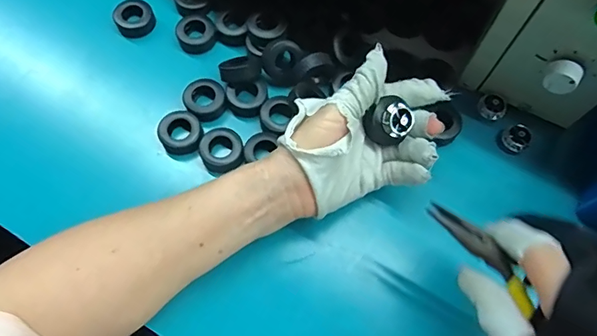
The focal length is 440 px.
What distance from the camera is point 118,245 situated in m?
0.300

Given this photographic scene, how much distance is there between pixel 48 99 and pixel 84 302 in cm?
21.7

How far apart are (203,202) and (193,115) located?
10.7cm

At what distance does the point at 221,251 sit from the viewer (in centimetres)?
31.7

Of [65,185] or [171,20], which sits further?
[171,20]

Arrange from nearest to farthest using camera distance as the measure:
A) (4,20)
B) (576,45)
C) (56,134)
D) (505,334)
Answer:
(505,334) → (576,45) → (56,134) → (4,20)

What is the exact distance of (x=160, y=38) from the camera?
0.431 meters

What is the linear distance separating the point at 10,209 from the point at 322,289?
28.4 centimetres

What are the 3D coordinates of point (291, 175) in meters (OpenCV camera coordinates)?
(-0.005, 0.005, 0.309)

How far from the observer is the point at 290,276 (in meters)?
0.422

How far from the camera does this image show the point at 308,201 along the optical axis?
0.320 m

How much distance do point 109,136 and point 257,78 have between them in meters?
0.144

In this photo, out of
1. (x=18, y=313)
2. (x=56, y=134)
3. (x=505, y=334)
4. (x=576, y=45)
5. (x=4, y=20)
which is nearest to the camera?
(x=505, y=334)

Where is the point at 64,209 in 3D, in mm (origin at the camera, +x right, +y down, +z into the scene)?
(-199, 35, 374)

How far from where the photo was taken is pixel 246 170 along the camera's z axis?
31.8cm

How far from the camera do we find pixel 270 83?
41.2cm

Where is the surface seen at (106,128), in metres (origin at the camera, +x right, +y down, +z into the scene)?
(-0.174, -0.036, 0.401)

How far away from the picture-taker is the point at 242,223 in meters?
0.314

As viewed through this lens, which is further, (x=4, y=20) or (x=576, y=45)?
(x=4, y=20)

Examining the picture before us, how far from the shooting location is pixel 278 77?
407mm

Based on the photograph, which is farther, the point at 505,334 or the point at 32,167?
the point at 32,167

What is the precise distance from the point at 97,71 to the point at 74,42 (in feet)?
0.142

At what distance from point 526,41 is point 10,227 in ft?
1.442
